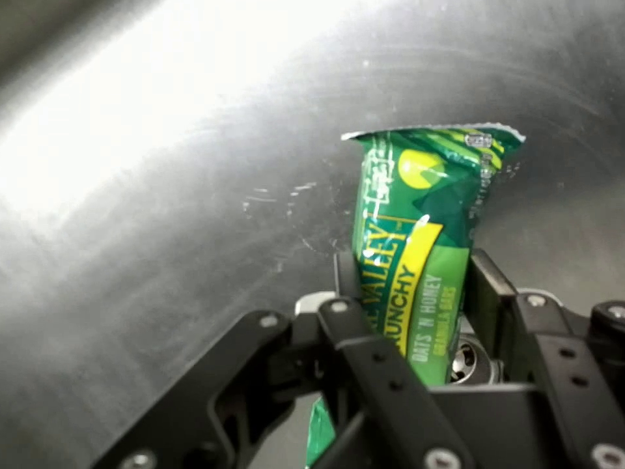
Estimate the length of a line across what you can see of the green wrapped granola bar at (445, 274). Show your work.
Actual size ≈ 7.6 cm
Opposite edges: (432, 127), (453, 358)
Size in the image = √((453 − 432)² + (358 − 127)²) = 232 px
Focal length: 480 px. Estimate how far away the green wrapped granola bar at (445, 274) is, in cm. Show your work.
Depth = focal length × actual size ÷ size in the image = 480 × 7.6 ÷ 232 = 15.7 cm
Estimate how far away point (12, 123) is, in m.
0.211
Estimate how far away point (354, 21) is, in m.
0.195
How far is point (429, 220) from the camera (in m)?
0.149
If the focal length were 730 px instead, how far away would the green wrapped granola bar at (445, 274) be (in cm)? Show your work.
Depth = focal length × actual size ÷ size in the image = 730 × 7.6 ÷ 232 = 23.9 cm
